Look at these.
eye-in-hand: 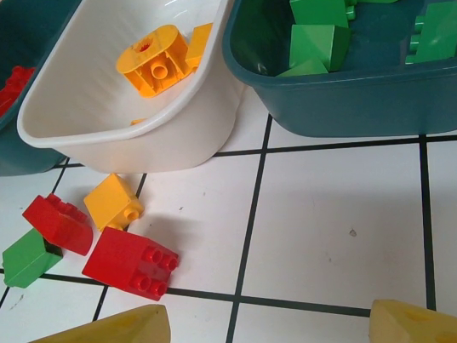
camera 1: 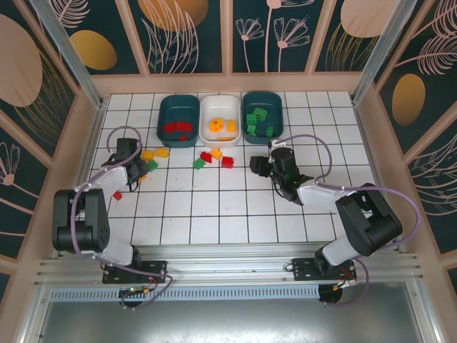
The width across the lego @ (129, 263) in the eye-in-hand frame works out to 1.2 inches.
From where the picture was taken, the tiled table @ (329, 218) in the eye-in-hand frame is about 7.6 inches away.
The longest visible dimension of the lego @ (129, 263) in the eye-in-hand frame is 1.9 inches.
